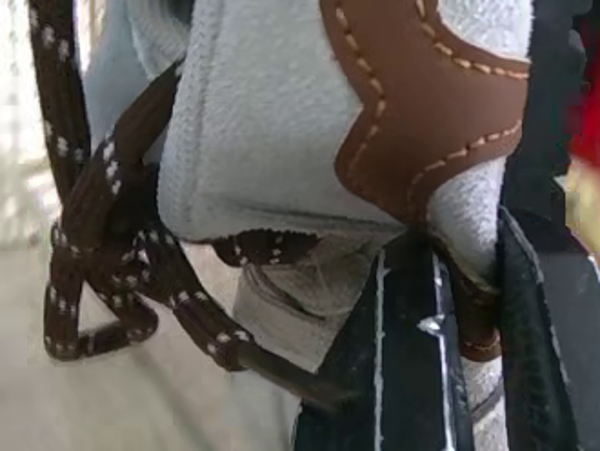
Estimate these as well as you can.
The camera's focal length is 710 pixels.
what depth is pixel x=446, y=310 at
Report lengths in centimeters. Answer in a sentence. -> In camera coordinates, pixel x=446, y=310 has a depth of 7.2 centimeters.
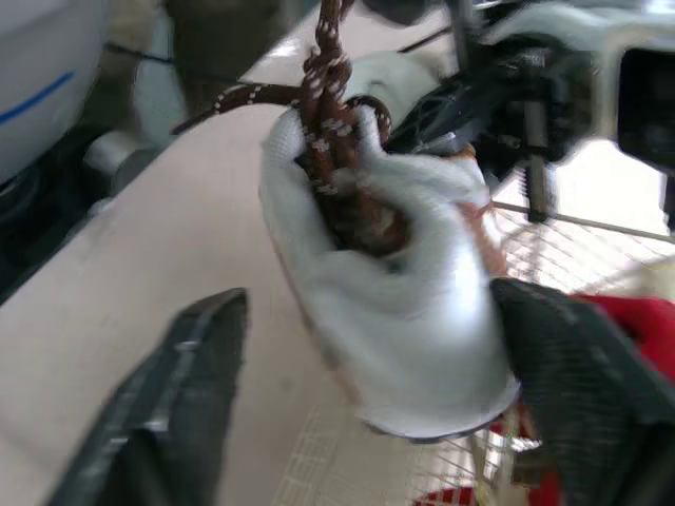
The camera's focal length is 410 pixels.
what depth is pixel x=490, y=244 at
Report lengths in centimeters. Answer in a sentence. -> In camera coordinates, pixel x=490, y=244 has a depth of 11.4 centimeters.
